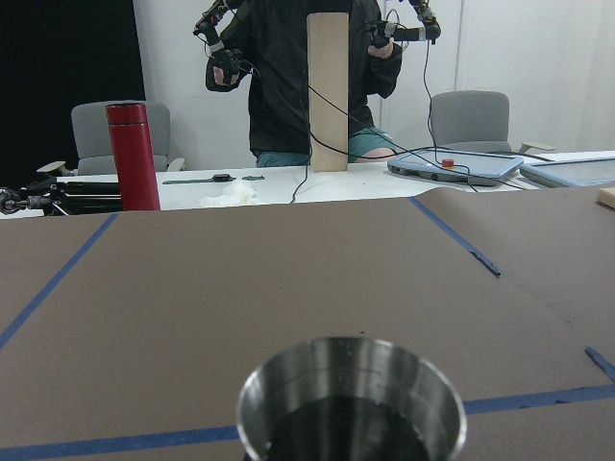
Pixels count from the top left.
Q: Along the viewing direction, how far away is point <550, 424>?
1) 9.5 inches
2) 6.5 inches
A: 1) 9.5 inches
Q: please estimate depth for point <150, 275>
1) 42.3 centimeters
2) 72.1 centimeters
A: 1) 42.3 centimeters
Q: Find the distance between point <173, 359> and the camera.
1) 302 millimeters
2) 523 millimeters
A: 1) 302 millimeters
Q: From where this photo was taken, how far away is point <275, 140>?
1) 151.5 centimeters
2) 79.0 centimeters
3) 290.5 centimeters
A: 1) 151.5 centimeters
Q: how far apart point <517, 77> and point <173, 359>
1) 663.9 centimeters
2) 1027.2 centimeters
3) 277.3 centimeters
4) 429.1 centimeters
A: 3) 277.3 centimeters
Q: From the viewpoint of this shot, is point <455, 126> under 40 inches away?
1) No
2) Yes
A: 1) No
